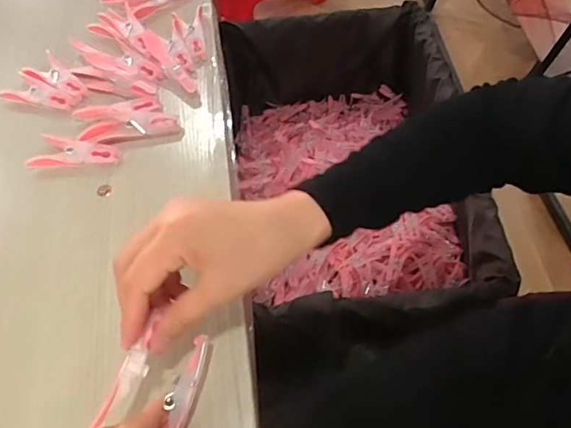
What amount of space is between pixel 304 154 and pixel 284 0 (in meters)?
0.846

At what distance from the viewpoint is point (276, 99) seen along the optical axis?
117.8 cm

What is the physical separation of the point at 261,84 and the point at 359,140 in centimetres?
27.4

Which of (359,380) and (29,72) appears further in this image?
(359,380)

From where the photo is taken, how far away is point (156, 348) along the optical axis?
12.18 inches

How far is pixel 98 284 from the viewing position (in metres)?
0.398

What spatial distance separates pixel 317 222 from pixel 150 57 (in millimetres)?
278

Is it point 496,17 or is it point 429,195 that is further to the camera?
point 496,17

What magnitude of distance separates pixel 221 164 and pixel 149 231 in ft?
0.479

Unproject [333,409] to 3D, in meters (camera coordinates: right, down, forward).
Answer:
(0.056, 0.223, 0.584)

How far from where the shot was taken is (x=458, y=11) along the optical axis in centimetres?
152.7

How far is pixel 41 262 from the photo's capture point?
0.404m

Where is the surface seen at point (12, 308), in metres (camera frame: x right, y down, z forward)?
(-0.205, 0.069, 0.387)

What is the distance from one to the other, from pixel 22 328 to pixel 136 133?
17.8cm

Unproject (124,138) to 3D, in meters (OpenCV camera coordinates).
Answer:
(-0.143, -0.069, 0.441)

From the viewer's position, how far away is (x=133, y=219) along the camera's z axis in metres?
0.424

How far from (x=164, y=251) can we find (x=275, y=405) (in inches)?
16.41

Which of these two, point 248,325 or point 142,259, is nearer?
point 142,259

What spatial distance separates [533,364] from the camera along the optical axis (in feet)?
1.478

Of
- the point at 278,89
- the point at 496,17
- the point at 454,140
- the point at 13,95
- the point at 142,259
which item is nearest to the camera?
the point at 142,259

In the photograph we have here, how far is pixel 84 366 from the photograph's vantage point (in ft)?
1.198

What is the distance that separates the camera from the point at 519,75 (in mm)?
1444

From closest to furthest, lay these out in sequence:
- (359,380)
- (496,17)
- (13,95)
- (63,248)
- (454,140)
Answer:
1. (454,140)
2. (63,248)
3. (13,95)
4. (359,380)
5. (496,17)
